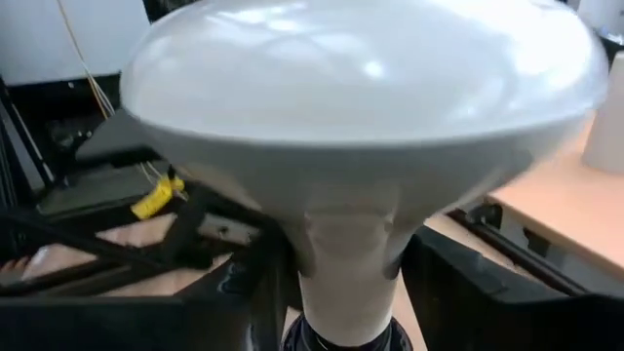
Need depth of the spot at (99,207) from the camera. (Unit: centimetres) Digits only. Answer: 213.0
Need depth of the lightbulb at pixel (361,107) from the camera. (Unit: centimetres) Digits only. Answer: 5.4
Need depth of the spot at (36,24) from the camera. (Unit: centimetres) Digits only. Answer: 198.8
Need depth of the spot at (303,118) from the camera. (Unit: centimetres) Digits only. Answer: 5.5
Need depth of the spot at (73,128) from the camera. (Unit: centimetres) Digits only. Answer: 246.4
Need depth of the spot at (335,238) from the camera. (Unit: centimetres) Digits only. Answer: 7.8
